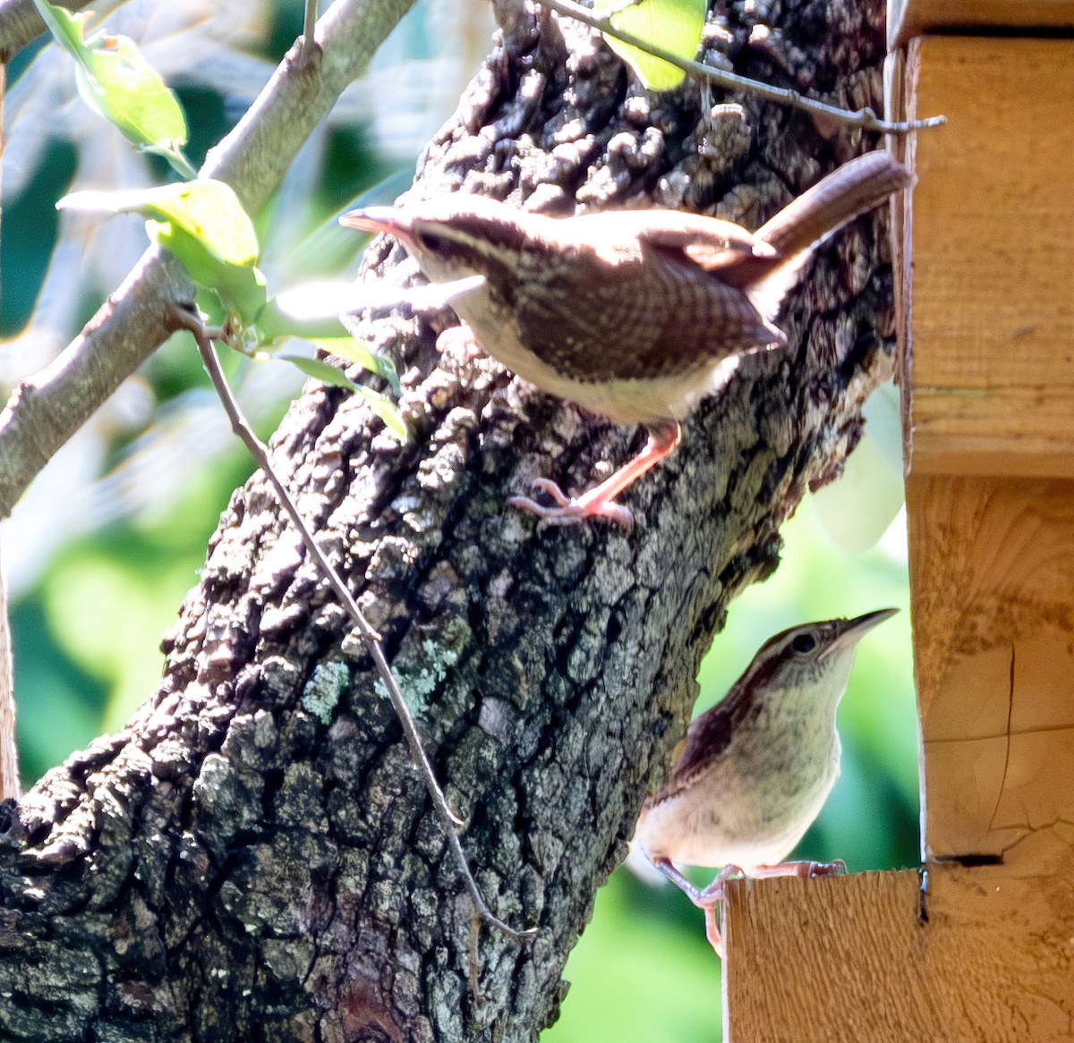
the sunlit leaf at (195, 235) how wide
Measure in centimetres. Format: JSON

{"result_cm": 1.8}

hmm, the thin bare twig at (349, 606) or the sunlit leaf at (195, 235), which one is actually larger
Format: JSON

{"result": "thin bare twig"}

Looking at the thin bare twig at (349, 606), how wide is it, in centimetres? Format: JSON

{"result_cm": 0.3}

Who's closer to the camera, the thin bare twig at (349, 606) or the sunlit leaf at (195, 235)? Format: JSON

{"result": "sunlit leaf"}

